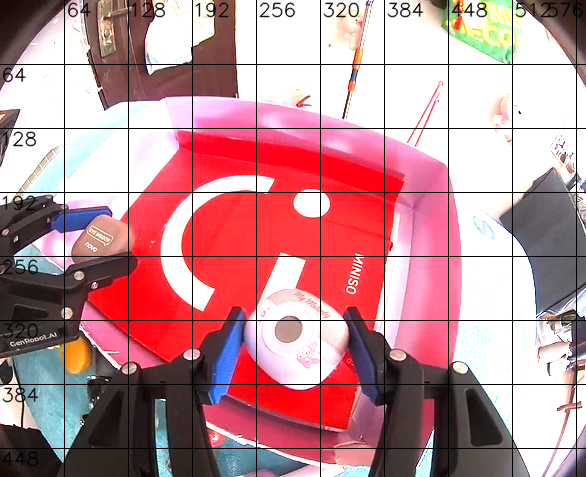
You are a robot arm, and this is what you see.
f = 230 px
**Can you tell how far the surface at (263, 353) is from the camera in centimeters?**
9.4

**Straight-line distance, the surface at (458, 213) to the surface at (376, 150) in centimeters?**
8.9

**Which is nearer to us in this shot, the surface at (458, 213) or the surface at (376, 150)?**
surface at (458, 213)

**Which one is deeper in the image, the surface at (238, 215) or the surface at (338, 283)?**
surface at (238, 215)

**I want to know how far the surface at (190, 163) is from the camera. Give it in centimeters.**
21.6

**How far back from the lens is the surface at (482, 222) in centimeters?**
21.3

